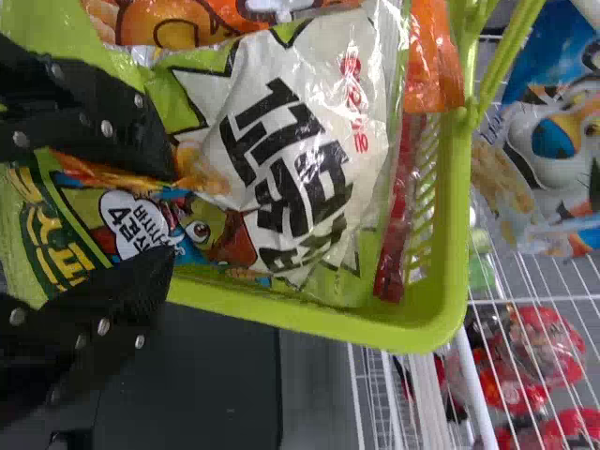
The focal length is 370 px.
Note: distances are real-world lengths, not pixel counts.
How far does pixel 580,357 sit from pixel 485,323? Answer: approx. 12.1 centimeters
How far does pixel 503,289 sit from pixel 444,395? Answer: approx. 24.7 centimeters
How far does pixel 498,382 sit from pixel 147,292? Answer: approx. 52.2 centimeters
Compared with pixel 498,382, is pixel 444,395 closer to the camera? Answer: no
